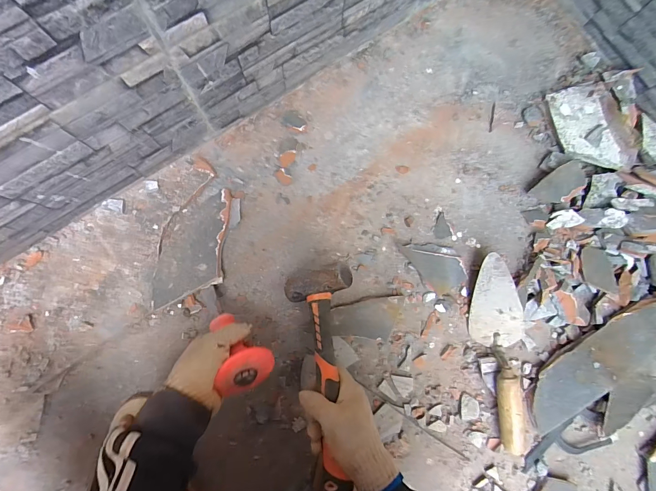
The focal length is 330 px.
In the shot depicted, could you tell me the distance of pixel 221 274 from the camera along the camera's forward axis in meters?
0.517

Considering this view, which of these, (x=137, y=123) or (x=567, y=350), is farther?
(x=567, y=350)

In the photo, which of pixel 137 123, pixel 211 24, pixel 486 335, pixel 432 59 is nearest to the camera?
pixel 211 24

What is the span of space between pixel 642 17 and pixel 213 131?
0.664 m

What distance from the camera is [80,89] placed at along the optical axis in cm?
33.1

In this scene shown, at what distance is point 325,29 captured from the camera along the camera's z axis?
46.9 centimetres

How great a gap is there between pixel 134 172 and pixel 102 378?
0.313 meters

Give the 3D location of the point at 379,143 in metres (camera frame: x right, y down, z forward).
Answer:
(0.089, -0.175, 0.572)

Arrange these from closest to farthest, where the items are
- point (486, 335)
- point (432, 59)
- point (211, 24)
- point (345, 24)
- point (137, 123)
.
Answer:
point (211, 24) < point (137, 123) < point (345, 24) < point (486, 335) < point (432, 59)

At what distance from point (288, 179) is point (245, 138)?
0.348ft

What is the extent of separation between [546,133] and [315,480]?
66.5 cm

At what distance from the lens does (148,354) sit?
50.8 cm

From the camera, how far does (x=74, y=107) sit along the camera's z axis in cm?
34.6

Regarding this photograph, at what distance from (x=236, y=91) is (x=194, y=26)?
0.128m

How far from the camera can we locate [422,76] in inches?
22.96

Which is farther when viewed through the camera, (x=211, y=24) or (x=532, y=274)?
(x=532, y=274)

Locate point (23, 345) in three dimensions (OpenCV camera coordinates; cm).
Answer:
(-44.5, 14.6, 48.6)

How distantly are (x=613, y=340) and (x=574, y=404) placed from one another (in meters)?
0.118

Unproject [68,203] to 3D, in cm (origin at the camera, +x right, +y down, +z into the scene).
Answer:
(-36.6, -5.9, 46.9)

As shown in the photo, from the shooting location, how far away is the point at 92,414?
0.497 m

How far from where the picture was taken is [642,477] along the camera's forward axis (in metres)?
0.508

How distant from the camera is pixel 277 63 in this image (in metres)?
0.472
